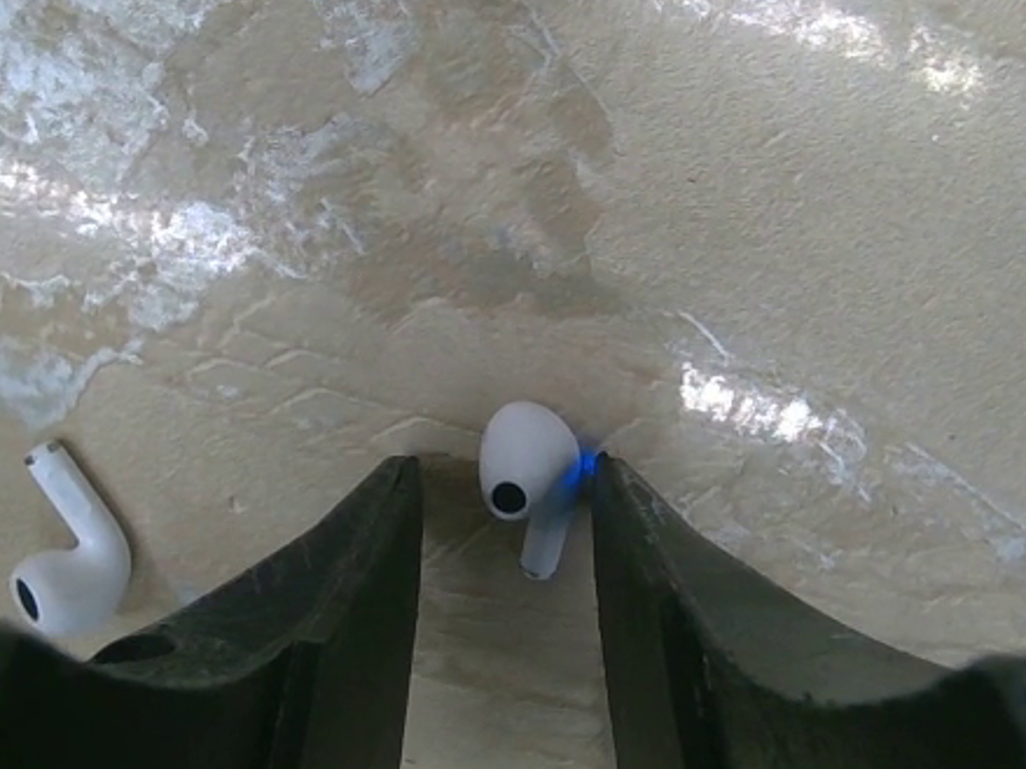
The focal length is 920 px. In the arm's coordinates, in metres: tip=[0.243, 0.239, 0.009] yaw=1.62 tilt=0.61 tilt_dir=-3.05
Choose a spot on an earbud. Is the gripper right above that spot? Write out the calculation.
Earbud: pixel (66, 592)
Spot straight below the gripper: (505, 477)
Gap right in the picture ~ -0.070 m
Gap up in the picture ~ -0.017 m
Picture right, in the arm's axes = (cos(yaw), sin(yaw)) = (cos(1.62), sin(1.62)) = (-0.049, 0.999)
Picture up, in the arm's axes = (-sin(yaw), cos(yaw)) = (-0.999, -0.049)
Move = gap right * picture right + gap up * picture up = -0.070 * (-0.049, 0.999) + (-0.017) * (-0.999, -0.049) = (0.020, -0.069) m
Target = tip + move = (0.243, 0.239) + (0.020, -0.069) = (0.263, 0.170) m
Length of the move = sqrt(0.020**2 + (-0.069)**2) = 0.072 m
Lined up (within 0.02 m)? 0.072 >= 0.02, so no
